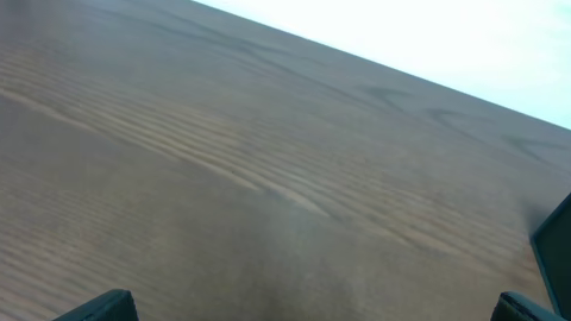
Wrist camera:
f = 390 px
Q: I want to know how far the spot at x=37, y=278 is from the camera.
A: approx. 24.0 cm
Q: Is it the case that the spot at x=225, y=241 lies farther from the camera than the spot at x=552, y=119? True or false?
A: false
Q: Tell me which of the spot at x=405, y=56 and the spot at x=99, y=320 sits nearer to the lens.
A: the spot at x=99, y=320
